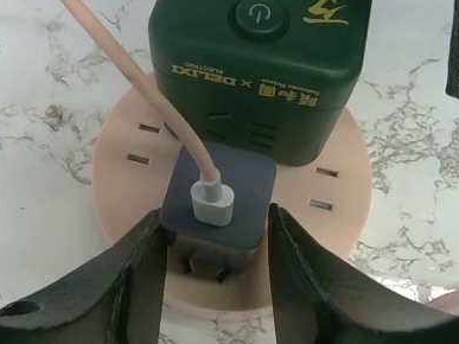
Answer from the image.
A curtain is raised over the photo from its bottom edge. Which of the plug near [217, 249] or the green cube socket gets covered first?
the plug
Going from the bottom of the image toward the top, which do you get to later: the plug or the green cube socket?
the green cube socket
